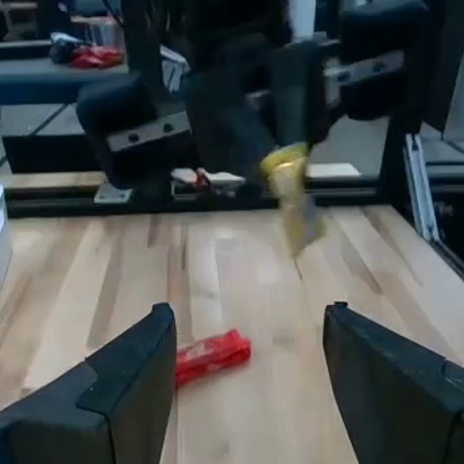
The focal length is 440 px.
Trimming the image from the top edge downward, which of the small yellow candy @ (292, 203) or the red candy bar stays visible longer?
The red candy bar
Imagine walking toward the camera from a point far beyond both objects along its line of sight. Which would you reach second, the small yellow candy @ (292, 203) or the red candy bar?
The small yellow candy
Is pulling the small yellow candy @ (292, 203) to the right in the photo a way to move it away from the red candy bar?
Yes
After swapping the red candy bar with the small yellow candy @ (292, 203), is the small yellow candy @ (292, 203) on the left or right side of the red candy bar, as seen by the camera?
Left
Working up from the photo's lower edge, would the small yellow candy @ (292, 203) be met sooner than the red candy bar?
No
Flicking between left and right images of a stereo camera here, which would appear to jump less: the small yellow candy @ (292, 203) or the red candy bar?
The red candy bar
